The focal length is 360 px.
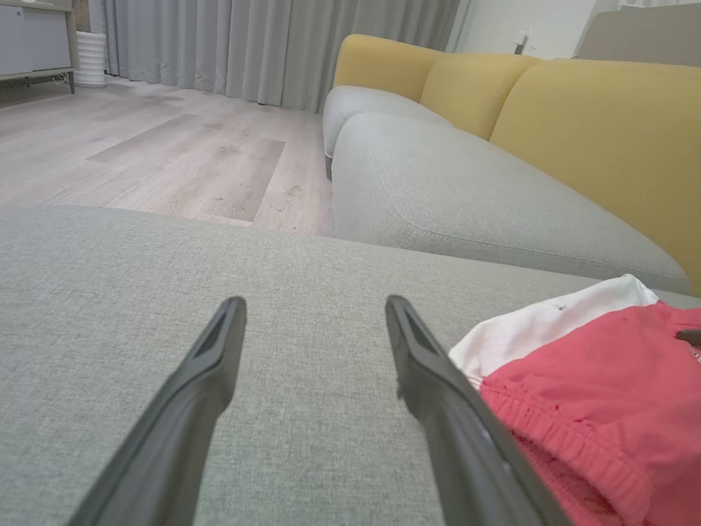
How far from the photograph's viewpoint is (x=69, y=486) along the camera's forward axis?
0.115 metres

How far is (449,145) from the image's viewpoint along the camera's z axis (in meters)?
1.025

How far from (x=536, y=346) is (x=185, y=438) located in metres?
0.223

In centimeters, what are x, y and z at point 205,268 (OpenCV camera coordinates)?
(-10.7, 0.4, 25.5)

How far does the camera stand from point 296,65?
3.239m

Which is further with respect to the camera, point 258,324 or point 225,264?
point 225,264

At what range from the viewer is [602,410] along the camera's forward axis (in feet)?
0.553

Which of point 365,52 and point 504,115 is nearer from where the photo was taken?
point 504,115

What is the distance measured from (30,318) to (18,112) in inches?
88.60

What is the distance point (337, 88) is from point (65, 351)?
2.518 metres

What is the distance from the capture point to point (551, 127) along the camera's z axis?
1.181 metres

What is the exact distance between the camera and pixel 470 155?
3.082 feet

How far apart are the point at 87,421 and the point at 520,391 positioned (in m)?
0.197

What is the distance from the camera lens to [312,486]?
5.43 inches

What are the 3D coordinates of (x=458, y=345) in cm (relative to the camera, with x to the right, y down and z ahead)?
(6.4, 4.9, 21.9)

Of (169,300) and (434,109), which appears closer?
(169,300)

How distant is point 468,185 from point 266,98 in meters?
3.127

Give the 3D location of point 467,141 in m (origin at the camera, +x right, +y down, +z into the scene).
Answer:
(0.367, -0.384, 1.187)

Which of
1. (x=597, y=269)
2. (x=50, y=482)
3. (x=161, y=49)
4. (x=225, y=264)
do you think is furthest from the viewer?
(x=161, y=49)

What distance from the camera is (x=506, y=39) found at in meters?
2.256

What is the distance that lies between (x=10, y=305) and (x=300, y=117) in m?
3.107

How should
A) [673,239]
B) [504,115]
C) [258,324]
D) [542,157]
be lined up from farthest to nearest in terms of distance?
[504,115], [542,157], [673,239], [258,324]

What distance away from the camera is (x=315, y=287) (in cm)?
26.2
